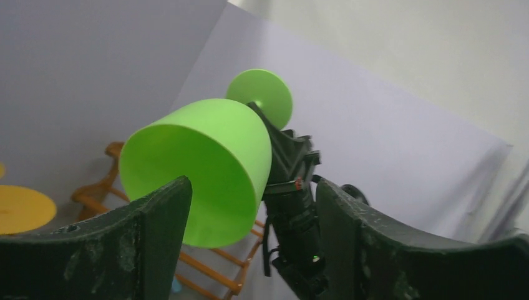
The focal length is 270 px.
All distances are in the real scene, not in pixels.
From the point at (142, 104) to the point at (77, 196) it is 0.312 m.
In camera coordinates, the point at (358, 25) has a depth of 0.916 m.
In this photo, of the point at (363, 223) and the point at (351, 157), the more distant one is the point at (351, 157).
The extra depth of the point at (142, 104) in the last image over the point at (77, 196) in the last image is 0.137 m.
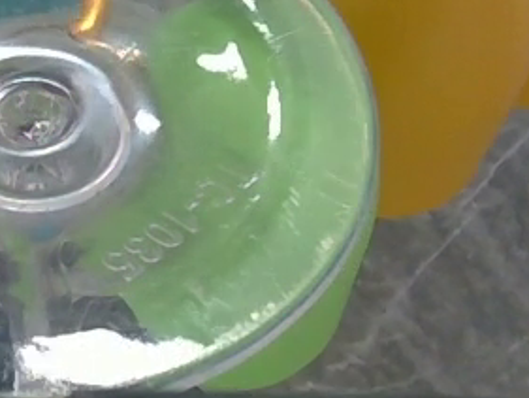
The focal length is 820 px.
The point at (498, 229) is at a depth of 0.532 m.
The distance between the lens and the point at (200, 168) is 0.092 m.
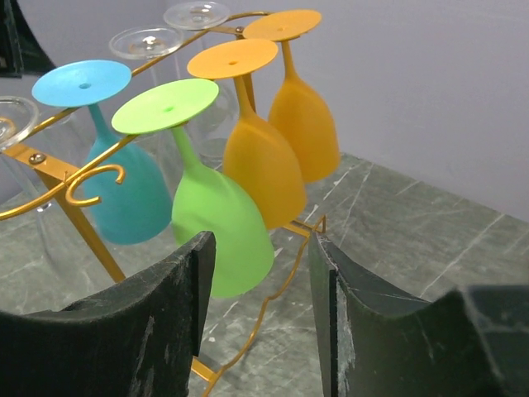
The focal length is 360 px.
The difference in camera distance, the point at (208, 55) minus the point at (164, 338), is 0.223 m.
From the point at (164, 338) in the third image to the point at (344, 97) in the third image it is 0.648 m.
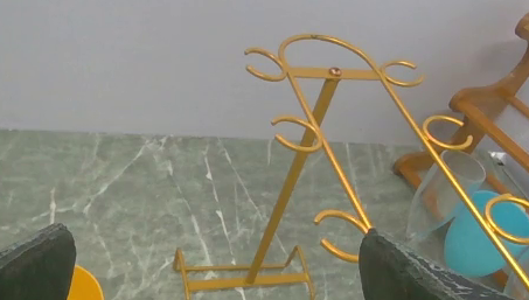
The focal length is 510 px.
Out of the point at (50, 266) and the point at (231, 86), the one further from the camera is the point at (231, 86).
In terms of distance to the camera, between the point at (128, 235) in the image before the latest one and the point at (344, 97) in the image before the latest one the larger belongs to the point at (344, 97) in the image before the latest one.
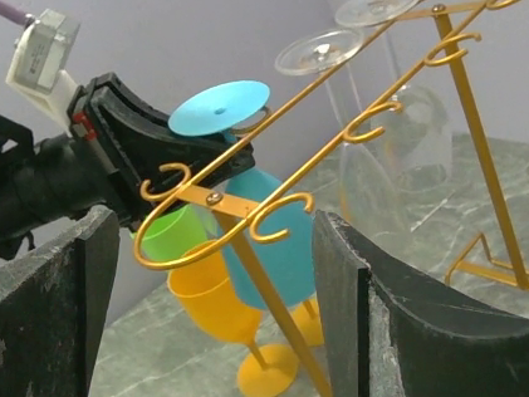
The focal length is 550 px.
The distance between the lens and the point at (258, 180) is 0.411 m.
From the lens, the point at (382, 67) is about 0.914 m away.
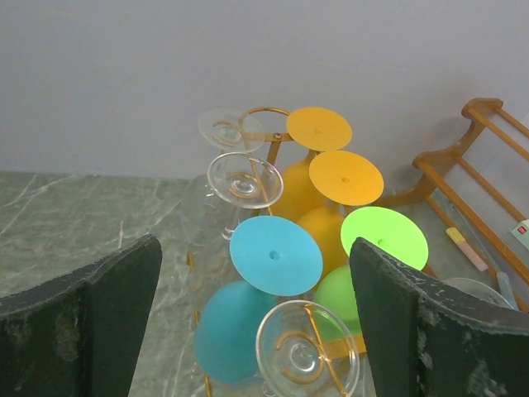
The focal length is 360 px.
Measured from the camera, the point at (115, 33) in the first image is 0.632 m away.
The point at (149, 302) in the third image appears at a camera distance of 0.078 m.
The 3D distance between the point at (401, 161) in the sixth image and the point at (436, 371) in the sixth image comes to 0.856 m.
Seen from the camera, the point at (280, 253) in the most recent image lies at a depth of 0.279 m.
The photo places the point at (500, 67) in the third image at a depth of 0.475 m.
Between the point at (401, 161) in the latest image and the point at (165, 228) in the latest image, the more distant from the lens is the point at (401, 161) in the latest image.
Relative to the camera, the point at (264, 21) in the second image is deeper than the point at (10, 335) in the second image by 0.020 m.
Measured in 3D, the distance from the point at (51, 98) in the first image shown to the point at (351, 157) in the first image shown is 0.799 m.
